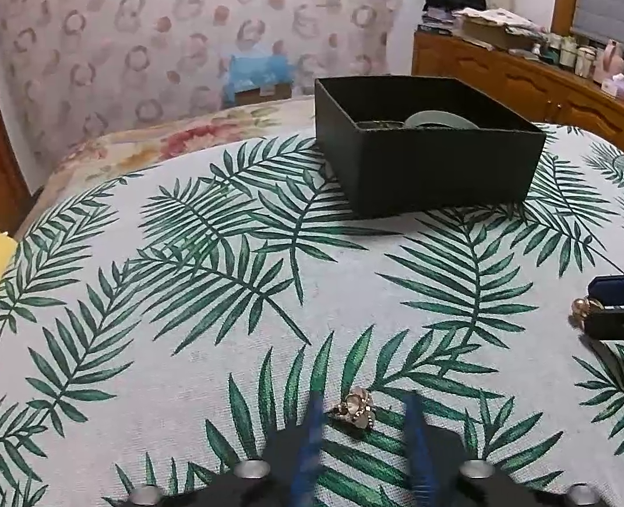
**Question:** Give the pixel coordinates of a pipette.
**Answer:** Not in frame

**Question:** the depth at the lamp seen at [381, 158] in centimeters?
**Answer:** No lamp in view

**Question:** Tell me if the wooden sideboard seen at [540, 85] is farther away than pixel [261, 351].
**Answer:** Yes

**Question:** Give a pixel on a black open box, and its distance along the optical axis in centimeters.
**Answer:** [424, 172], 19.3 centimeters

